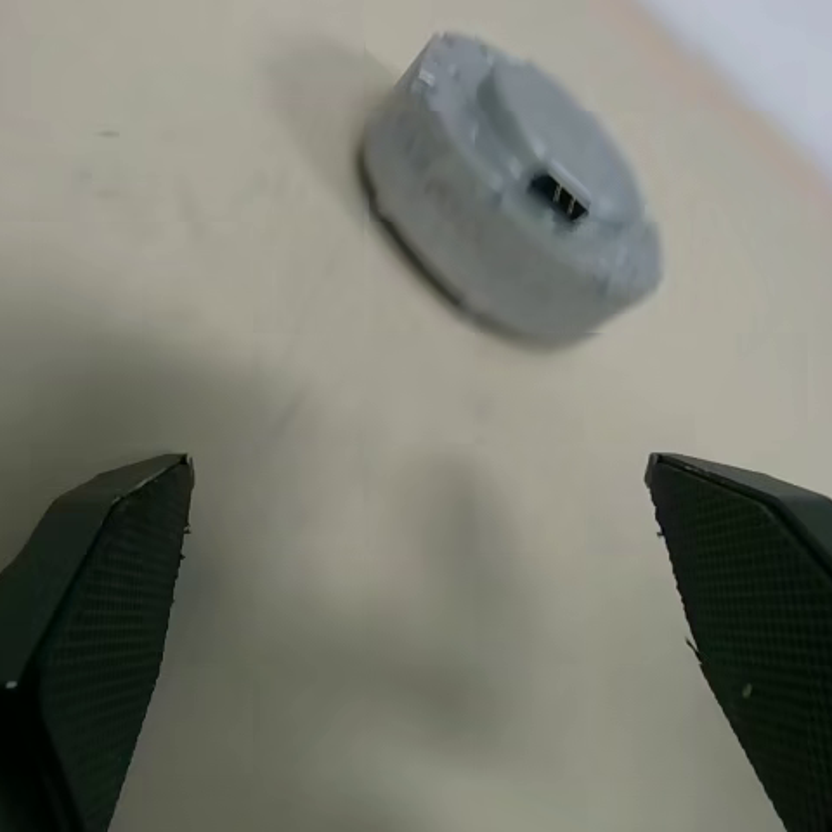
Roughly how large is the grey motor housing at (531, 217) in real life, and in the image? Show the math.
Actual span ≈ 8.1 cm
Opposite edges: (403, 77), (617, 311)
Span in the image = √((617 - 403)² + (311 - 77)²) = 317 px
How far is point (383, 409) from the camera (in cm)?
15.0
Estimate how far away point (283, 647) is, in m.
0.11
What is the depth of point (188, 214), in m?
0.15
